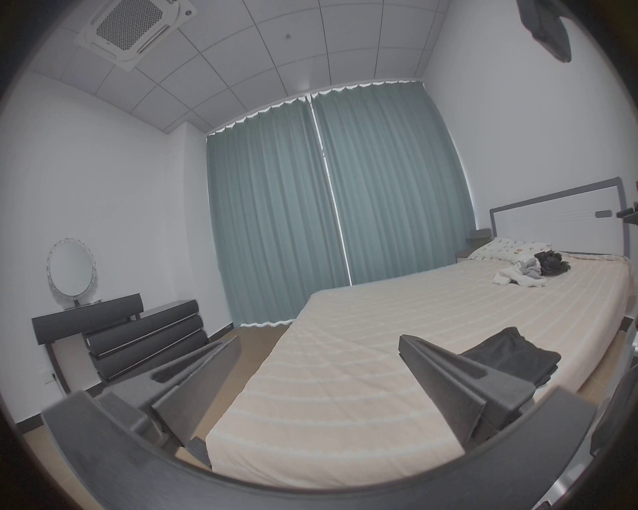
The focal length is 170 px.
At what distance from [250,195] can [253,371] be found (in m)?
1.91

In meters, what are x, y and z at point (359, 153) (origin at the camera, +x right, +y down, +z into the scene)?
(0.474, -1.183, 1.788)

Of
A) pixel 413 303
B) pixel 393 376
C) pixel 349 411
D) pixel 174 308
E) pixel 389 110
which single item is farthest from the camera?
pixel 389 110

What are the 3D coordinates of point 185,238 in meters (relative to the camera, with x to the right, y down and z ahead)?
(-1.508, -0.194, 1.650)

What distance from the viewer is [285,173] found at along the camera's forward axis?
6.320 feet

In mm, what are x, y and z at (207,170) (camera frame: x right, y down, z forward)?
(-1610, -1237, 2091)

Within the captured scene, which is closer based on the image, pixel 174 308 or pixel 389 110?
pixel 174 308

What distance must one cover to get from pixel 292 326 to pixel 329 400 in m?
0.56

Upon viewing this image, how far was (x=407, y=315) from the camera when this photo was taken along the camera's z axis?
71.6 centimetres

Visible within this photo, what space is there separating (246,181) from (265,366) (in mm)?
2127

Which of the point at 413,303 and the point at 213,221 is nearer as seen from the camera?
the point at 413,303

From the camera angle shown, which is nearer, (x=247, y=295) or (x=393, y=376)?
(x=393, y=376)

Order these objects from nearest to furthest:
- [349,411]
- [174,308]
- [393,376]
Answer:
[349,411] → [393,376] → [174,308]

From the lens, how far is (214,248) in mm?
2086

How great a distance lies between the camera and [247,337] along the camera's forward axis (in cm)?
178.7

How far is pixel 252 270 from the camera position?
6.758ft

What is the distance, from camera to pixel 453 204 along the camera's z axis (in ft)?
5.48

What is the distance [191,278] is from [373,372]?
200.3cm

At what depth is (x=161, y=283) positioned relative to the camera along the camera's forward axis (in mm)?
1579

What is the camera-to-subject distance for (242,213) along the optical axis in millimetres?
2037

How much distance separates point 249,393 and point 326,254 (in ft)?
5.25

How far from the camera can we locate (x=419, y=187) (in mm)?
1714

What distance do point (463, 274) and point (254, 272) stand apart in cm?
212.5
